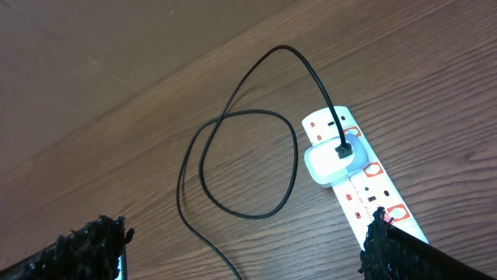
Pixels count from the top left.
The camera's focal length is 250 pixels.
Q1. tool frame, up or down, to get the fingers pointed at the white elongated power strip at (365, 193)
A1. Down.

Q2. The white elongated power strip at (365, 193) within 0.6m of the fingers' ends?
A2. Yes.

